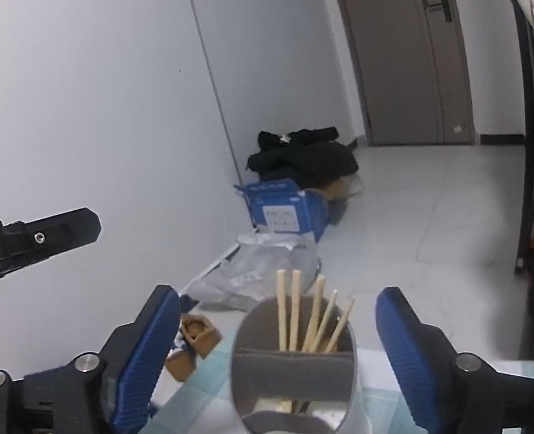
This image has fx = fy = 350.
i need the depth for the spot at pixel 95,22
Its depth is about 0.89 m.
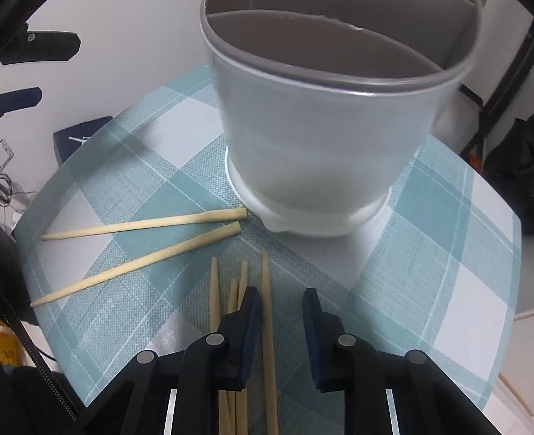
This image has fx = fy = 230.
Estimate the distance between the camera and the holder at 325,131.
Looks like 0.07 m.
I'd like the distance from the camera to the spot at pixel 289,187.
About 0.10 m from the camera.
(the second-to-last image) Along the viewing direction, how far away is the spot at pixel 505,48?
It's roughly 1.68 m from the lens.
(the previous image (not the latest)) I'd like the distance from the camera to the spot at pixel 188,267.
Depth: 1.31 m.
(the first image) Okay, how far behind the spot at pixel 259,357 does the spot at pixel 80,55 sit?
Estimated 0.60 m.
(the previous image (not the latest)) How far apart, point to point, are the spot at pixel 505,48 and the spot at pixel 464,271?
Approximately 1.65 m.
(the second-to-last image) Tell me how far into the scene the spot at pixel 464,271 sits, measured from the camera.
It's about 1.09 m away.
